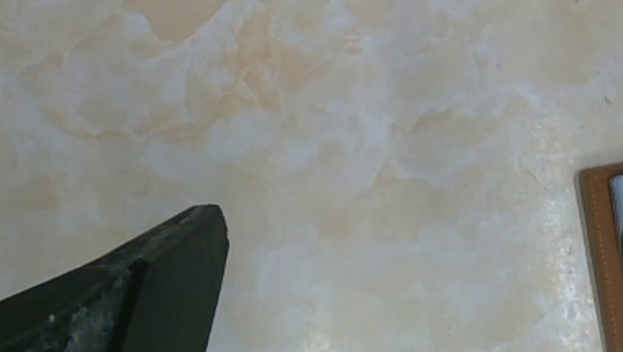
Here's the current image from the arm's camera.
<question>Find the depth of the surface at [241, 192]. Roughly is fine. Don't use digits.</question>
<answer>Thirty-two centimetres</answer>
<question>How far is the surface at [151, 85] from me, looking through this camera? Roughly is fine. Don't use digits.</question>
<answer>Thirty-two centimetres</answer>
<question>Depth estimate for the surface at [277, 89], please. Roughly is fine. Don't use digits.</question>
<answer>Thirty-two centimetres</answer>
<question>How much distance separates the camera from the surface at [536, 121]? Roughly is fine. Don't use digits.</question>
<answer>Thirty-two centimetres</answer>
<question>The surface at [151, 85] and the surface at [612, 290]: distance? Roughly is fine. Don't use digits.</question>
<answer>Twenty-three centimetres</answer>
<question>Can you measure the surface at [25, 246] to the surface at [536, 121]? Roughly is fine. Don't use digits.</question>
<answer>Twenty-three centimetres</answer>
<question>Quick one: depth of the surface at [25, 246]? Roughly is fine. Don't use digits.</question>
<answer>Thirty-one centimetres</answer>
<question>Range to the surface at [612, 290]? Roughly is fine. Don't use digits.</question>
<answer>Thirty-two centimetres</answer>
